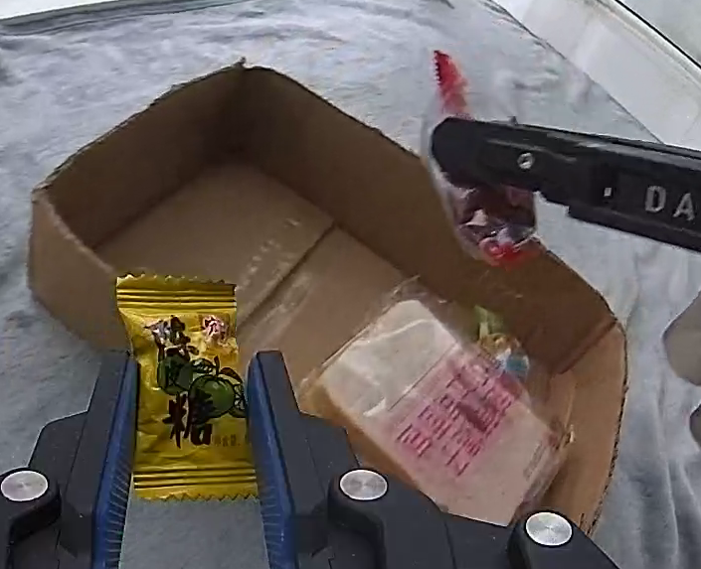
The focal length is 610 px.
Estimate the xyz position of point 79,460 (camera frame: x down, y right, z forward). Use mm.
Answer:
(25, -36, 77)

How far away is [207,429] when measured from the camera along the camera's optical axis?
11.5 centimetres

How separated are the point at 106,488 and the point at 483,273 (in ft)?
0.95

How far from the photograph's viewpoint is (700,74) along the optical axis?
1.17m

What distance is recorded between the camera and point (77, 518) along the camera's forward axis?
6.8 centimetres

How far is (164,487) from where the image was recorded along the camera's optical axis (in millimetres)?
107

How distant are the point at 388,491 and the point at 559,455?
203mm

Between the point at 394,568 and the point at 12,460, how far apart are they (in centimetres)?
18.9

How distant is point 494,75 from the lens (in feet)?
2.02

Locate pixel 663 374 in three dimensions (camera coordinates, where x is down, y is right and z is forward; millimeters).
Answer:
(70, 235, 408)

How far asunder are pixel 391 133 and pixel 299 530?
0.41m

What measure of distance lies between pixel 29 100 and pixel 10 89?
0.054 ft

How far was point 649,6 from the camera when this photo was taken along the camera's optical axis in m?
1.20

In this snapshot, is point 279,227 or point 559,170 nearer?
point 559,170

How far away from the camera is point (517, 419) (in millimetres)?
254

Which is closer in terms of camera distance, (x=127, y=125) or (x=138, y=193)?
(x=127, y=125)

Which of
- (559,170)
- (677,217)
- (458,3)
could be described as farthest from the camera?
(458,3)

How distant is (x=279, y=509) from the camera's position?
0.08 metres

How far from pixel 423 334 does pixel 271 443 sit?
0.612 ft

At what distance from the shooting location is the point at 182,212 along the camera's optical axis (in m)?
0.31

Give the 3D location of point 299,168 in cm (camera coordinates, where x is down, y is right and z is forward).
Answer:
(-6.6, -2.8, 34.6)

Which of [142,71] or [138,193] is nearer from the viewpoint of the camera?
[138,193]

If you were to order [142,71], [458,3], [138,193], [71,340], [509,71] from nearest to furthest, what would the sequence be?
[71,340] < [138,193] < [142,71] < [509,71] < [458,3]
